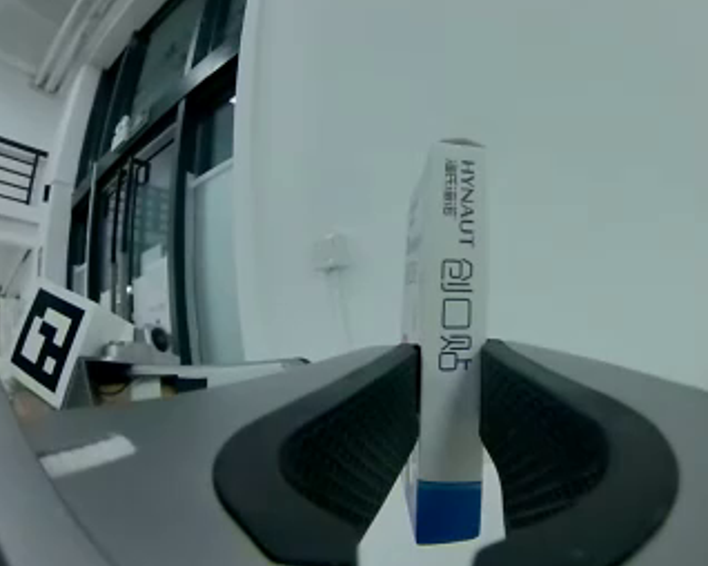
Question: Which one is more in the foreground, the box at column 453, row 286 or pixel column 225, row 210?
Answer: box at column 453, row 286

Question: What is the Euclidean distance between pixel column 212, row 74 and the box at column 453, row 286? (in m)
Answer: 2.292

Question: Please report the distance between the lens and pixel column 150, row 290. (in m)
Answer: 2.123

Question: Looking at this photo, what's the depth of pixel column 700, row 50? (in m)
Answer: 0.351

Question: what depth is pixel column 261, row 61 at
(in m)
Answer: 1.145

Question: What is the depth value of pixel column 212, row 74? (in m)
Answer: 1.811

